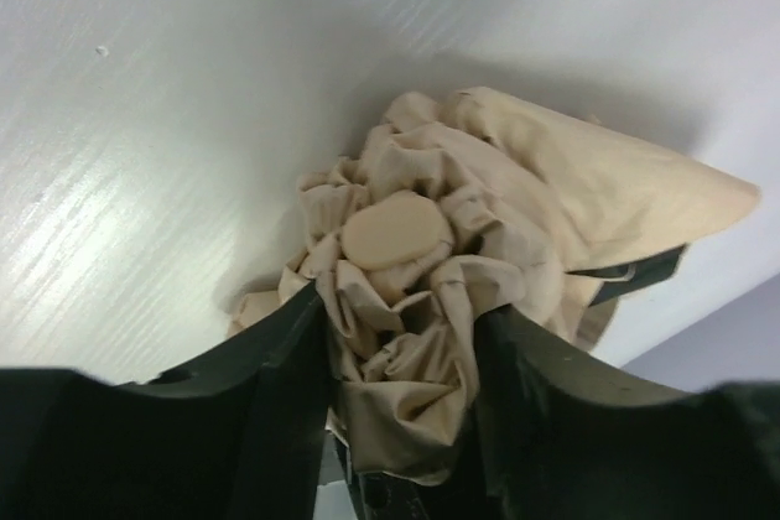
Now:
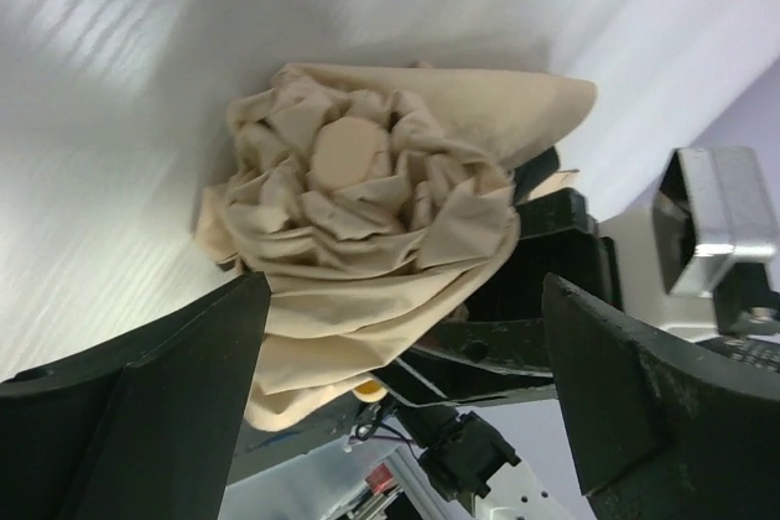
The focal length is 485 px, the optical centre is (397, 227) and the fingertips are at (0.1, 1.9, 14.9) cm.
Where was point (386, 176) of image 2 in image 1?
[387, 299]
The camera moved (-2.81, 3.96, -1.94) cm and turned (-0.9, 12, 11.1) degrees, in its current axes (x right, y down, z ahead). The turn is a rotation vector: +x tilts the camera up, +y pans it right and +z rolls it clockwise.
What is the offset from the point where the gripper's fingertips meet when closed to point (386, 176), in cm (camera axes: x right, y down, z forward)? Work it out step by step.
Match in image 1: (387, 299)
Lens distortion: small
With the camera's turn undone = (387, 299) rotated by (0.9, -12, -11.1) degrees = (298, 303)
Parallax in y = 303 - 176 = 127 px
Pixels from centre = 303 - 227 = 76 px
Depth = (focal length * move down - pixels from centre * move ahead) / parallax = (485 * 3.96 - 76 * (-1.94)) / 127 = (1920.6 - (-147.44)) / 127 = 2068.04 / 127 = 16.3 cm
Right of the camera = (x - centre x) * depth / focal length = (386 - 397) * 16.3 / 485 = -0.4 cm
Down from the camera = (y - centre y) * depth / focal length = (176 - 227) * 16.3 / 485 = -1.7 cm
Offset = (right, down, depth) - fingertips = (-0.4, -1.7, 16.3) - (0.1, 1.9, 14.9) = (-0.5, -3.6, 1.4) cm
Would the fingertips close on that exact spot? no
